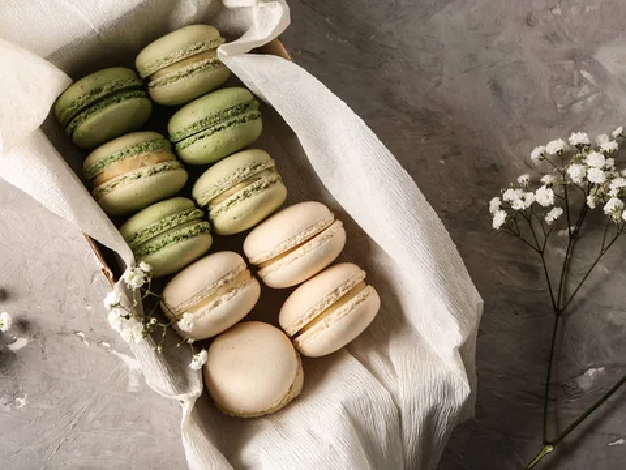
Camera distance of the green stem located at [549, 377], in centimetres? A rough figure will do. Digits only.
56
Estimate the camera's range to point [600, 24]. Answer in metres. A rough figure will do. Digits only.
0.57
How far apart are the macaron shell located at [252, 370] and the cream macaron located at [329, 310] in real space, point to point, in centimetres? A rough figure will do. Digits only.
4
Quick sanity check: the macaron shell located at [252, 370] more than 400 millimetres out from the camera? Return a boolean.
True
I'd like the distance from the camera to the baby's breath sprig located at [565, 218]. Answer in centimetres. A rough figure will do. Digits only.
56
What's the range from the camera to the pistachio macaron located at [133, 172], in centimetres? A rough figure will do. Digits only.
49
